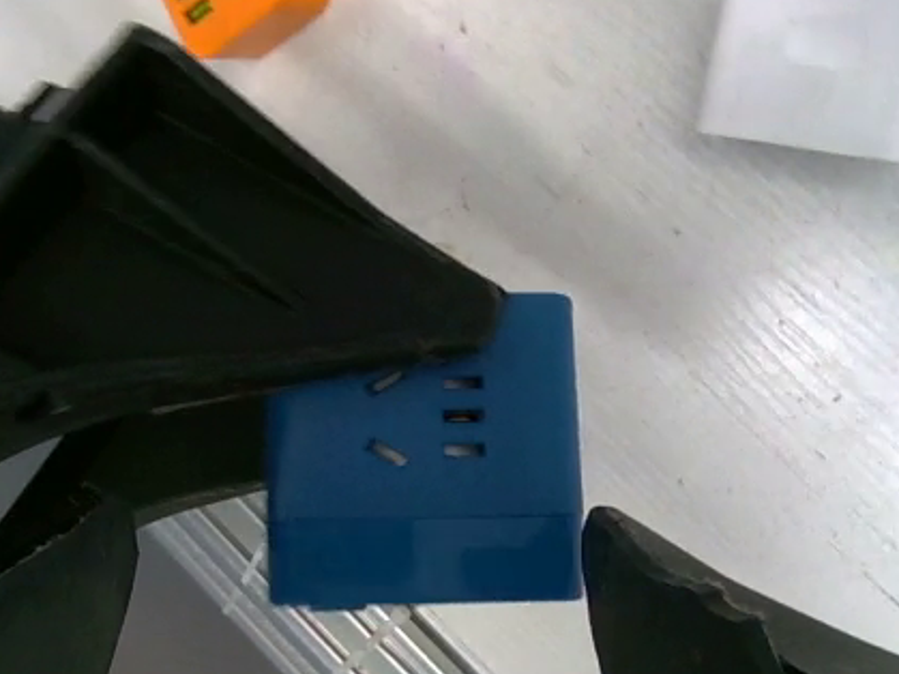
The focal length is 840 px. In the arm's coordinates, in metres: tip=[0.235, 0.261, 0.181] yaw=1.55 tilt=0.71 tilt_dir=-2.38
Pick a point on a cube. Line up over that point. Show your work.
Cube: pixel (423, 458)
Spot straight below the gripper: (363, 516)
Offset right in the image ~ 0.007 m
Offset up in the image ~ 0.008 m
Image right, in the arm's axes = (cos(yaw), sin(yaw)) = (cos(1.55), sin(1.55)) = (0.021, 1.000)
Image up, in the arm's axes = (-sin(yaw), cos(yaw)) = (-1.000, 0.021)
Move = offset right * image right + offset up * image up = 0.007 * (0.021, 1.000) + 0.008 * (-1.000, 0.021) = (-0.008, 0.007) m
Goal = tip + move = (0.235, 0.261) + (-0.008, 0.007) = (0.227, 0.268) m
Length of the move = sqrt((-0.008)**2 + 0.007**2) = 0.011 m
Already lined up (within 0.02 m)? 0.011 < 0.02, so yes
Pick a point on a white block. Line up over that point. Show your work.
White block: pixel (855, 18)
Spot straight below the gripper: (363, 516)
Offset right in the image ~ 0.052 m
Offset up in the image ~ 0.086 m
Image right, in the arm's axes = (cos(yaw), sin(yaw)) = (cos(1.55), sin(1.55)) = (0.021, 1.000)
Image up, in the arm's axes = (-sin(yaw), cos(yaw)) = (-1.000, 0.021)
Move = offset right * image right + offset up * image up = 0.052 * (0.021, 1.000) + 0.086 * (-1.000, 0.021) = (-0.085, 0.054) m
Goal = tip + move = (0.235, 0.261) + (-0.085, 0.054) = (0.150, 0.315) m
Length of the move = sqrt((-0.085)**2 + 0.054**2) = 0.101 m
Already lined up (within 0.02 m)? 0.101 >= 0.02, so no
